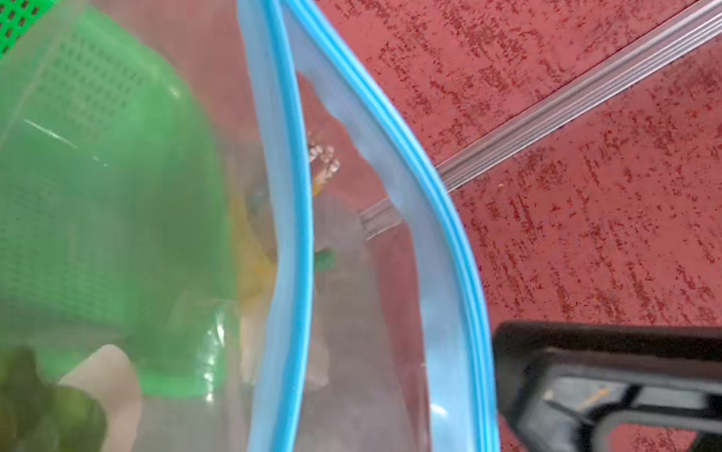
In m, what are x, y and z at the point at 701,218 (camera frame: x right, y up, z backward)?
(0.388, -0.002, -0.727)

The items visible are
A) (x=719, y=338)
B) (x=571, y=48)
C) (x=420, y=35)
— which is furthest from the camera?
(x=571, y=48)

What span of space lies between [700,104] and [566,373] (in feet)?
2.562

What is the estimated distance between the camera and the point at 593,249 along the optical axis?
77.6 centimetres

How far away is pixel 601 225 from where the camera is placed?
78.3 cm

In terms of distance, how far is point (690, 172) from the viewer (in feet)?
2.466

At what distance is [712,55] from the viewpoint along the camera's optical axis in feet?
2.581

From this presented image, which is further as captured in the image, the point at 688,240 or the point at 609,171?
the point at 609,171

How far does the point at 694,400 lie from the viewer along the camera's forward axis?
0.099 metres

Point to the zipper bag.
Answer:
[79, 171]

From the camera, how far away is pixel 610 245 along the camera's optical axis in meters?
0.769

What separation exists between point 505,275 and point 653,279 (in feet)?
0.573

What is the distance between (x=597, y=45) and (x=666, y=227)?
0.764 ft

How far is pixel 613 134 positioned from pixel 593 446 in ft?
2.572

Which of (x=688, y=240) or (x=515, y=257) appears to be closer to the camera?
(x=688, y=240)

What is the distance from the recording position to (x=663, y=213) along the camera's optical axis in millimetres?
750

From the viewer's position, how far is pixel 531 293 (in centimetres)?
79.6

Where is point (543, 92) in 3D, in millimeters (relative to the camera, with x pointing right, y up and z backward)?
(239, 163, -840)
